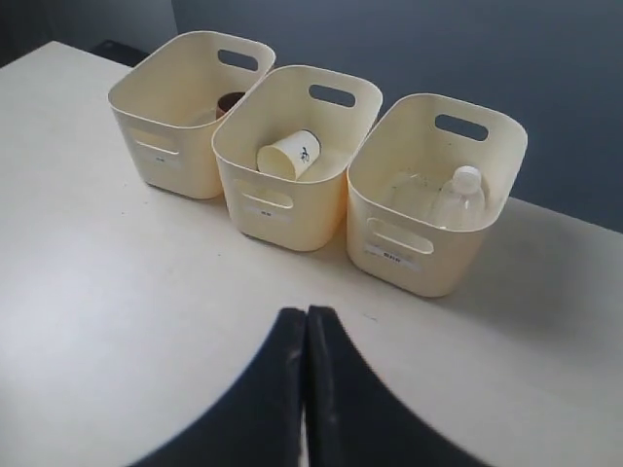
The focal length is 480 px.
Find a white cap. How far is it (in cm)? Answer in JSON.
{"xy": [468, 179], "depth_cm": 61.9}
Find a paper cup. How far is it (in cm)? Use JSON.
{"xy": [286, 160], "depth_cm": 69.8}
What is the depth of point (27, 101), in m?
0.90
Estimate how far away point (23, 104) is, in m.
0.89
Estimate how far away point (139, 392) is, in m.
0.52
